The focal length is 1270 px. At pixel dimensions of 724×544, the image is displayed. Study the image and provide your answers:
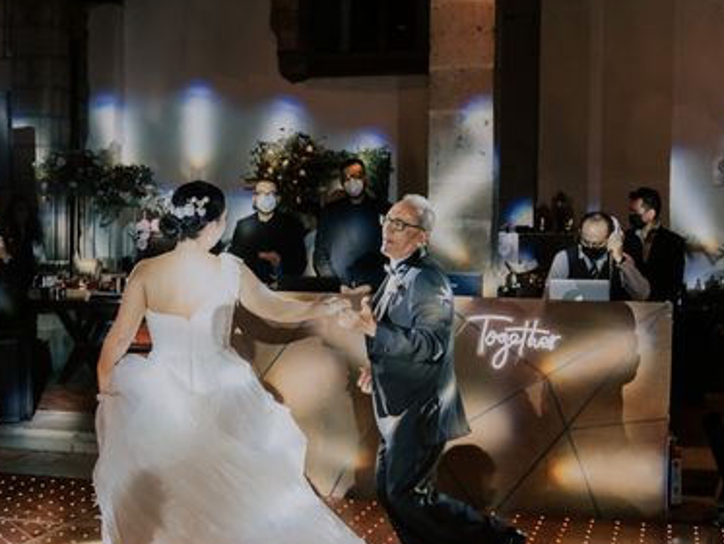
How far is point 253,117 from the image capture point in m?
15.3

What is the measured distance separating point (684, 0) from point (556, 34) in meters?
1.41

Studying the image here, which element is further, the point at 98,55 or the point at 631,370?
the point at 98,55

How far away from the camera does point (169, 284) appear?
530cm

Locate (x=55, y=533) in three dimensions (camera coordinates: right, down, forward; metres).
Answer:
(-1.72, 1.47, 7.04)

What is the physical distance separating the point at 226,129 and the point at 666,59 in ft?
16.9

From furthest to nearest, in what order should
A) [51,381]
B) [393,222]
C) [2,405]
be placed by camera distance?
[51,381] → [2,405] → [393,222]

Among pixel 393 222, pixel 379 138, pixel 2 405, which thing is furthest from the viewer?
pixel 379 138

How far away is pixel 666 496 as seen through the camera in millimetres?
7703

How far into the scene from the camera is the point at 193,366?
5.29 metres

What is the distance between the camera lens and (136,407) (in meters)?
5.20

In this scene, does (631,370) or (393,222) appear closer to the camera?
(393,222)

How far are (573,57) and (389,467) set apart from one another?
971 centimetres

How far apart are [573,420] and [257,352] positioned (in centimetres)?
204

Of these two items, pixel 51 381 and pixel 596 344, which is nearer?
pixel 596 344

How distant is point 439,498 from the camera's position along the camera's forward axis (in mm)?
5734

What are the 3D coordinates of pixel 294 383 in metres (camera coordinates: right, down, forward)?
(-0.44, 0.72, 8.15)

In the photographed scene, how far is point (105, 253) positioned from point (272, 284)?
6208mm

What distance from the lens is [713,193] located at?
14.1 m

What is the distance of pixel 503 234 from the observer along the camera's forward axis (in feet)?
35.7

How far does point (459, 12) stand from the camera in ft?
32.6

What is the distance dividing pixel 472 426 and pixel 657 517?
3.95 feet

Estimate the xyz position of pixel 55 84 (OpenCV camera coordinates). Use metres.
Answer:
(-3.71, -2.27, 15.24)
